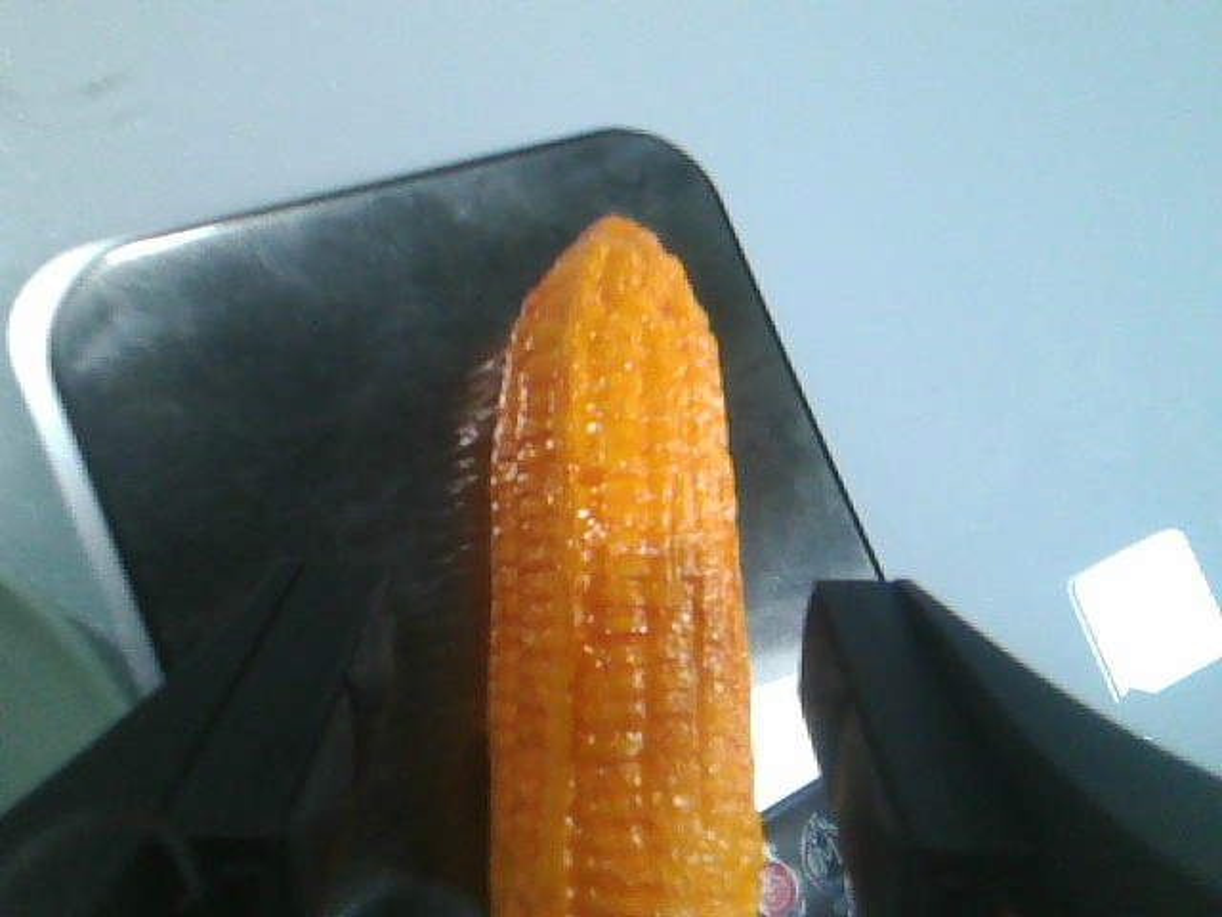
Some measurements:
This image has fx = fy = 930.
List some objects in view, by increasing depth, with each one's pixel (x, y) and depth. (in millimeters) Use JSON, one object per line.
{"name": "orange corn cob", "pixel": [619, 690], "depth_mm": 135}
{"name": "green bowl", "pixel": [60, 688], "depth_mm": 152}
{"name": "black metal tray", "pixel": [306, 381], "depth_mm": 167}

